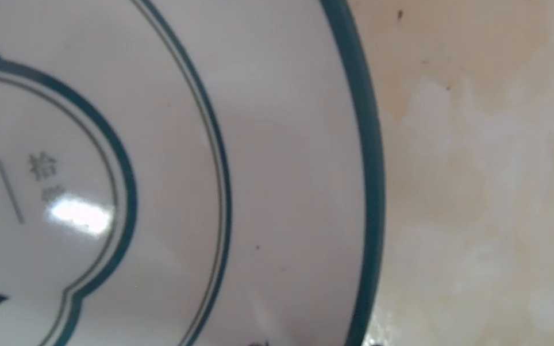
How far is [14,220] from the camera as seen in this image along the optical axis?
3.82 inches

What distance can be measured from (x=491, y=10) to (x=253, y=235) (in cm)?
8.5

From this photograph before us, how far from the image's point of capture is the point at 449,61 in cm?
9.8

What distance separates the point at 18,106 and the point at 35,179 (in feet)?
0.05

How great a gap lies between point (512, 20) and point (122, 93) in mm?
101

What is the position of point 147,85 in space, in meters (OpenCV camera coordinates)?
(-0.029, -0.019, 0.090)

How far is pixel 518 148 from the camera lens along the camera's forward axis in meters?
0.11

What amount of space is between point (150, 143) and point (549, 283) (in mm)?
133

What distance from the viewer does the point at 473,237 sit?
0.12 m

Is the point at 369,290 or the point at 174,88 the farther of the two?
the point at 369,290

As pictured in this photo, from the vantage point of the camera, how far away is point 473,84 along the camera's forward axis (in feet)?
0.33

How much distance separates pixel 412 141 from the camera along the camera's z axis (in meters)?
0.10

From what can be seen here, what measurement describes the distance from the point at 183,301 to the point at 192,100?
0.171 ft

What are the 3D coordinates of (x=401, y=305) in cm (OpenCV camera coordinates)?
(3.9, 3.8, 12.0)

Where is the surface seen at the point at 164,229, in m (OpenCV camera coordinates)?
(-0.028, 0.013, 0.102)

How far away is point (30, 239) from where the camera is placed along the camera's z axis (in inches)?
3.91

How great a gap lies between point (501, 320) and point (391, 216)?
2.28 inches

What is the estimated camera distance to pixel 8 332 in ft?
0.35

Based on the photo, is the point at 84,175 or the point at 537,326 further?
the point at 537,326

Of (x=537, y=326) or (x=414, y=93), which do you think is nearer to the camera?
(x=414, y=93)

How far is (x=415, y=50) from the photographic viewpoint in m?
0.10
